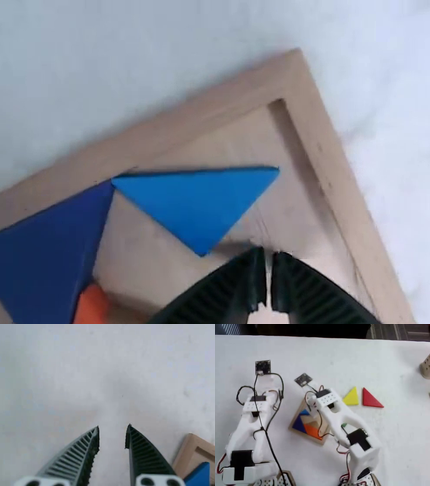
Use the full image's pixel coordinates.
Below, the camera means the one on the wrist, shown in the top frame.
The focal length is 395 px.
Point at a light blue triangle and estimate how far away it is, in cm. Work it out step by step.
Position in the image: (196, 201)
Edge pixels: (195, 170), (200, 256)
Span in pixels = sqrt((200 - 195)**2 + (256 - 170)**2) = 86 px
Physical span ~ 2.8 cm
Distance from the camera = focal length * physical span / span in pixels = 395 * 2.8 / 86 = 12.9 cm
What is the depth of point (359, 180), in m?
0.133
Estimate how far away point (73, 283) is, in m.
0.129
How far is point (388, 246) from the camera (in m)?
0.139
